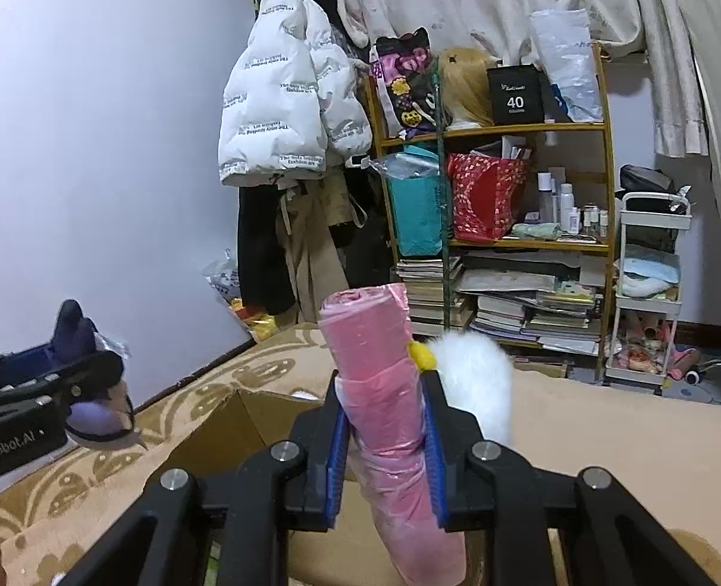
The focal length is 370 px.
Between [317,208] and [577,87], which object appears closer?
[577,87]

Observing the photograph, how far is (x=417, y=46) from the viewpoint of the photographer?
2.939 ft

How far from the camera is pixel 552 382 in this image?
0.417m

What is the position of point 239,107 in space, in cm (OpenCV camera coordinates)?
(-33.4, -49.5, 86.5)

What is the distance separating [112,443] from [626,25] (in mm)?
1291

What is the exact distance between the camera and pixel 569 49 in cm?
66.7

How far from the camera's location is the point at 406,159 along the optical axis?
1.011 metres

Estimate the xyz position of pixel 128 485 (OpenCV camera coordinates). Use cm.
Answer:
(-29.5, 24.0, 34.7)

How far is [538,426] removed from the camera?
35.6cm

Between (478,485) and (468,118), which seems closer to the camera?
(478,485)

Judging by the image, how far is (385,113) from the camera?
1014mm

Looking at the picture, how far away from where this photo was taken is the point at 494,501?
0.061 metres

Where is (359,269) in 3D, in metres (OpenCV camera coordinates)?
(-0.003, -0.083, 1.277)

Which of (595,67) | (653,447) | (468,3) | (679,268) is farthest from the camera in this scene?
(468,3)

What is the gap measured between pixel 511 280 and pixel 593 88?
0.612 meters

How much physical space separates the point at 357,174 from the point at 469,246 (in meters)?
0.479

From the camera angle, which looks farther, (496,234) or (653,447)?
(496,234)

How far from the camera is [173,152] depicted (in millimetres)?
1128

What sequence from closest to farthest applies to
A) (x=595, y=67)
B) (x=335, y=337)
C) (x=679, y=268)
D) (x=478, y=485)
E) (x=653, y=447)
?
1. (x=478, y=485)
2. (x=335, y=337)
3. (x=653, y=447)
4. (x=595, y=67)
5. (x=679, y=268)

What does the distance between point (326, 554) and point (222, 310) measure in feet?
3.995

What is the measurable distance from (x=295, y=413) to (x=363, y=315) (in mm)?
236

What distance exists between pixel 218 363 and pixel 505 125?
4.280 feet

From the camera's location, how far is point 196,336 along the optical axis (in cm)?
129.1
